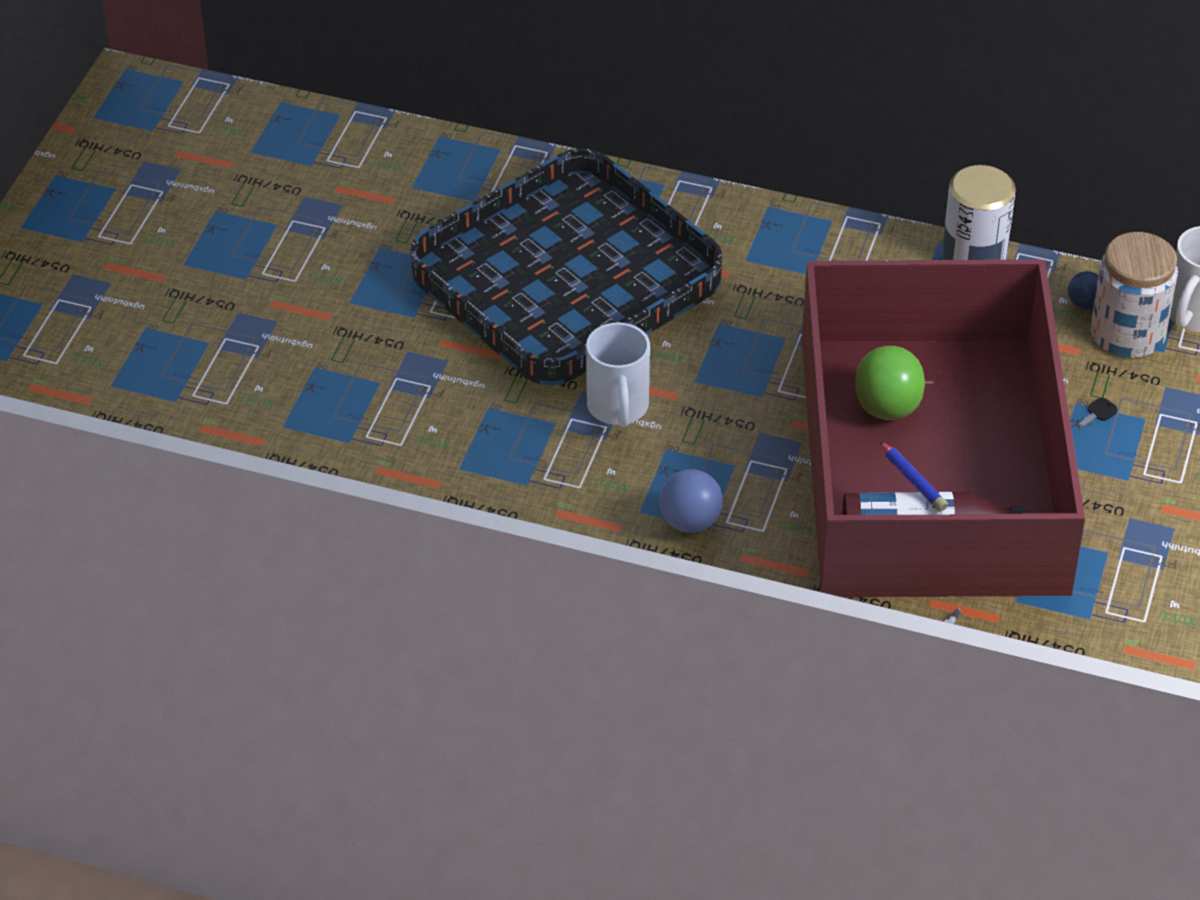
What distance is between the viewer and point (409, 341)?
3485mm

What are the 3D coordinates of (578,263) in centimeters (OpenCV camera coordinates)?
(-2.5, -21.4, 356.7)

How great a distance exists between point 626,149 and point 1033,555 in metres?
1.135

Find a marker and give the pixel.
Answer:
[915, 478]

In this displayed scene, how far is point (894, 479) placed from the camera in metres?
3.338

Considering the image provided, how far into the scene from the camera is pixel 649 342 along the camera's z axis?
3.358 metres

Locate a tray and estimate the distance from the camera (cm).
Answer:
[564,263], 356.7 cm

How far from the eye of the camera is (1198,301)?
11.360 ft

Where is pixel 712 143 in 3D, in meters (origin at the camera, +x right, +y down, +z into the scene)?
(0.147, -0.399, 4.059)

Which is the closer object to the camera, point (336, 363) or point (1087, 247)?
point (336, 363)

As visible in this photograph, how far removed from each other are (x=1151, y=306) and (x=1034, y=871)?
0.641 m

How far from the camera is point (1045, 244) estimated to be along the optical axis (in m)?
4.003

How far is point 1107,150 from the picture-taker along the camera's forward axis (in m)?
3.862

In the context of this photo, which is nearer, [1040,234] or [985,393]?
[985,393]

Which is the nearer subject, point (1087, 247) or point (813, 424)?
point (813, 424)

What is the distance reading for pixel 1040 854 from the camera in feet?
10.454

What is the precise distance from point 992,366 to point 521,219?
0.578m

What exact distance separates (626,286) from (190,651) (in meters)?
0.642

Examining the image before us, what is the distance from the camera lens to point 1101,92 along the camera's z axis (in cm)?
380.1
